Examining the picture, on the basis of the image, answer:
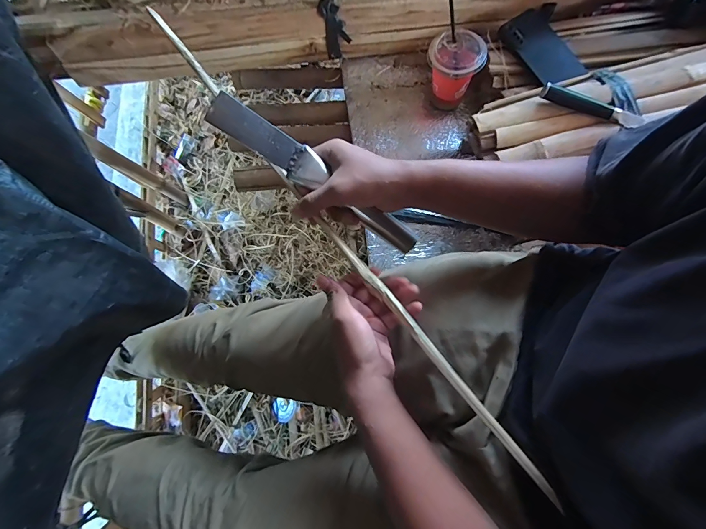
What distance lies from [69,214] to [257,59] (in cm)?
42.8

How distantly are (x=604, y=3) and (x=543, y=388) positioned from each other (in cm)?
70.2

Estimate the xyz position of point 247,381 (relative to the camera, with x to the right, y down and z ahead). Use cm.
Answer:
(-15.7, 17.4, 49.8)

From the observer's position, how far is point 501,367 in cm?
36.4

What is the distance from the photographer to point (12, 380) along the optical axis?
0.41 m

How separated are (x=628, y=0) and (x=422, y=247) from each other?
1.846 ft

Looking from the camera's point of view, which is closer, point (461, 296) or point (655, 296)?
point (655, 296)

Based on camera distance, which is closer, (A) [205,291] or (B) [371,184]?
(B) [371,184]

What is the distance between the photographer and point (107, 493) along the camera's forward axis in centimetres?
50.3

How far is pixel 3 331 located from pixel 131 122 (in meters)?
1.27

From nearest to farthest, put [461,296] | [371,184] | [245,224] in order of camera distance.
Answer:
[371,184] < [461,296] < [245,224]

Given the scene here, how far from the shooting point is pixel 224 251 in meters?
1.09

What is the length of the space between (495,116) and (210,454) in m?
0.68

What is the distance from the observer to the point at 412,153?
24.90 inches

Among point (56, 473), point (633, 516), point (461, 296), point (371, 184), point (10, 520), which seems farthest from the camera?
point (56, 473)

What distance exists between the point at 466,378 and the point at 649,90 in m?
0.49

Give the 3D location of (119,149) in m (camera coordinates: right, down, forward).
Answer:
(-0.959, -0.474, 1.375)

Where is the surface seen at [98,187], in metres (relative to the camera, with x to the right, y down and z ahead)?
(-0.344, -0.104, 0.453)

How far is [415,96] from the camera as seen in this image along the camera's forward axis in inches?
25.63

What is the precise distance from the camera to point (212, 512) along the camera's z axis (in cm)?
42.0

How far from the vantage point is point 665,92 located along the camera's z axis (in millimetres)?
473

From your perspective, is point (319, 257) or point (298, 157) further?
point (319, 257)

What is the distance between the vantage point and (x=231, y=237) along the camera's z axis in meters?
1.09
